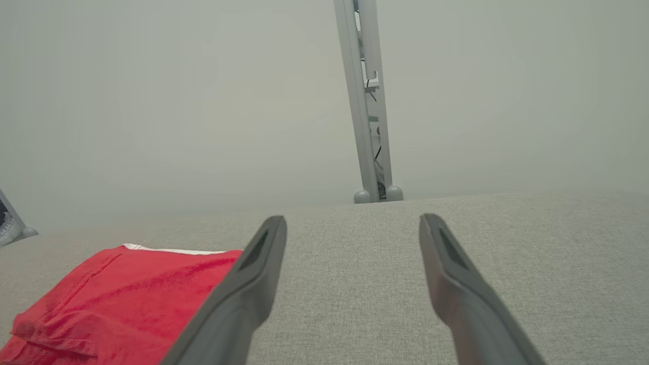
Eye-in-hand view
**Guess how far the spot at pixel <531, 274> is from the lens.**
28.9 cm.

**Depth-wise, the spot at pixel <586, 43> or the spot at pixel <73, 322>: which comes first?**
The spot at pixel <73, 322>.

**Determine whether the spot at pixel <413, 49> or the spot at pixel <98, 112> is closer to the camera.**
The spot at pixel <413, 49>.

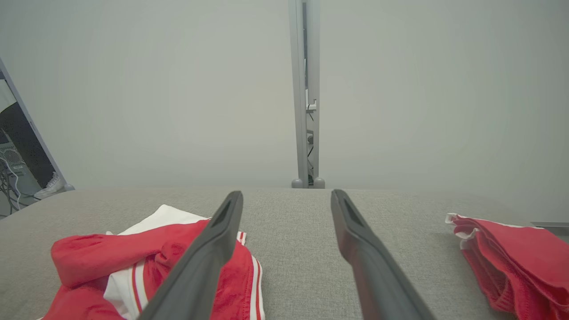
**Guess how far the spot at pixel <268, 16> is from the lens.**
56.5 cm.

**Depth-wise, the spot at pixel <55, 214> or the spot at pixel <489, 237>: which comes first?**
The spot at pixel <489, 237>.

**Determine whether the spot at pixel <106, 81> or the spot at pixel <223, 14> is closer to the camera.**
The spot at pixel <223, 14>.

